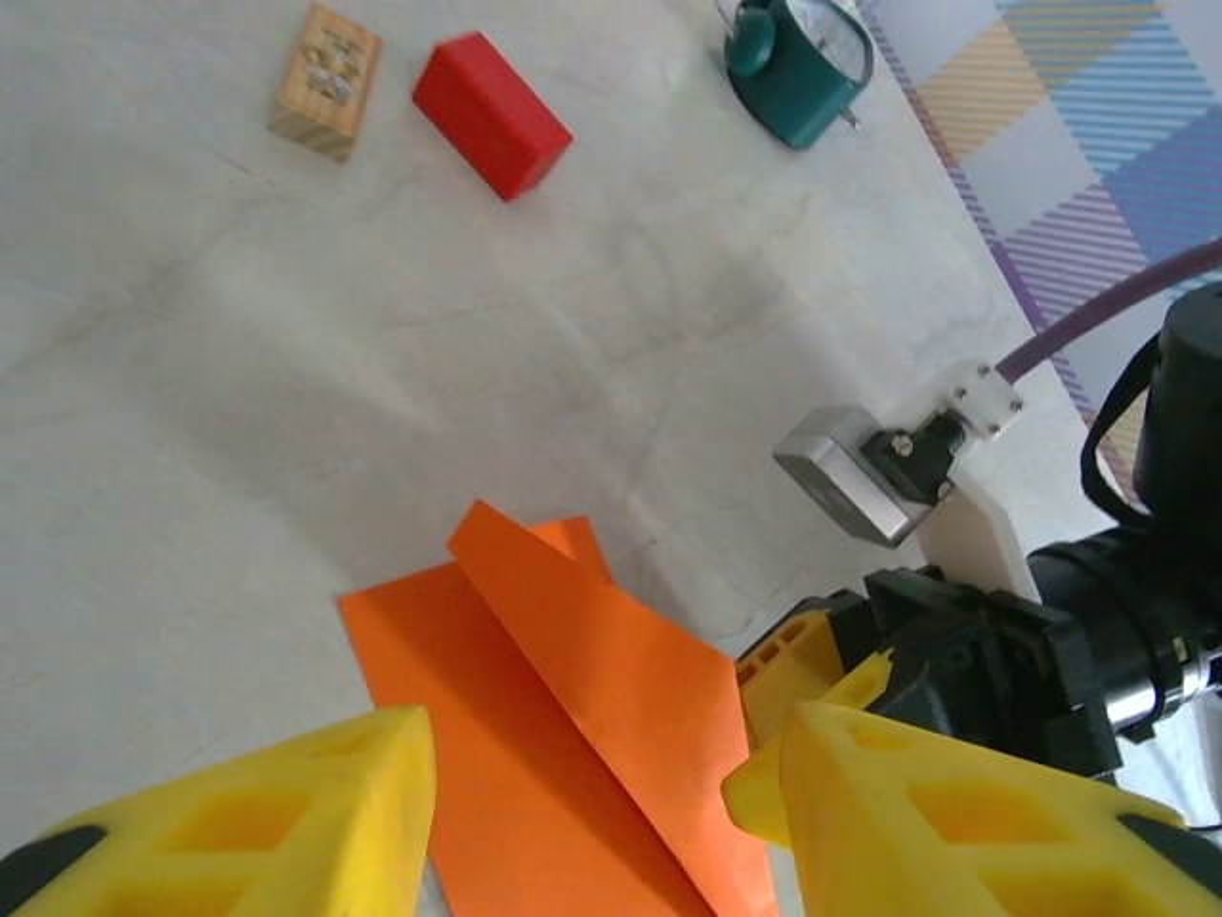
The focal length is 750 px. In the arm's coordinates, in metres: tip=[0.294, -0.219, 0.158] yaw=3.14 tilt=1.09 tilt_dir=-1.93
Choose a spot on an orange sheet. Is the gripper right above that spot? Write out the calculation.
Orange sheet: at (587, 721)
Going straight down, the gripper lands at: (303, 823)
Offset right in the image ≈ 0.070 m
Offset up in the image ≈ 0.029 m
Image right, in the arm's axes = (cos(yaw), sin(yaw)) = (cos(3.14), sin(3.14)) = (-1.000, 0.002)
Image up, in the arm's axes = (-sin(yaw), cos(yaw)) = (-0.002, -1.000)
Move = offset right * image right + offset up * image up = 0.070 * (-1.000, 0.002) + 0.029 * (-0.002, -1.000) = (-0.070, -0.029) m
New position = tip + move = (0.294, -0.219) + (-0.070, -0.029) = (0.224, -0.248) m
Length of the move = sqrt((-0.070)^2 + (-0.029)^2) = 0.076 m
Lined up (within 0.02 m)? 0.076 >= 0.02, so no
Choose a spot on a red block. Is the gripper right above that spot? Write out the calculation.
Red block: at (468, 90)
Going straight down, the gripper lands at: (303, 823)
Offset right in the image ≈ 0.005 m
Offset up in the image ≈ 0.262 m
Image right, in the arm's axes = (cos(yaw), sin(yaw)) = (cos(3.14), sin(3.14)) = (-1.000, 0.002)
Image up, in the arm's axes = (-sin(yaw), cos(yaw)) = (-0.002, -1.000)
Move = offset right * image right + offset up * image up = 0.005 * (-1.000, 0.002) + 0.262 * (-0.002, -1.000) = (-0.006, -0.262) m
New position = tip + move = (0.294, -0.219) + (-0.006, -0.262) = (0.288, -0.481) m
Length of the move = sqrt((-0.006)^2 + (-0.262)^2) = 0.262 m
Lined up (within 0.02 m)? 0.262 >= 0.02, so no
